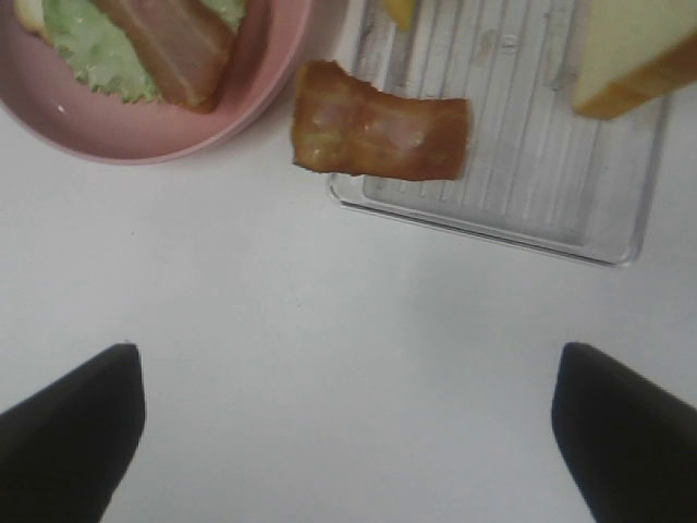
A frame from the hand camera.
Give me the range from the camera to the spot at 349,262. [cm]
~29.1 centimeters
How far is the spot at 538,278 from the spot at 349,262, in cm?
~9.7 centimeters
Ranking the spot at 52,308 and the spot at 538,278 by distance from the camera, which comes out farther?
The spot at 52,308
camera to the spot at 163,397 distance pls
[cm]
~31.0 centimeters
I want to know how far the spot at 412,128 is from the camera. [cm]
~27.4 centimeters
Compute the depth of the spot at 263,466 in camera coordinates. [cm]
~29.9 centimeters
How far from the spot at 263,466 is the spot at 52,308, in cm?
~15.5 centimeters
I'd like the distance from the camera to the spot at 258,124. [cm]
~30.1 centimeters
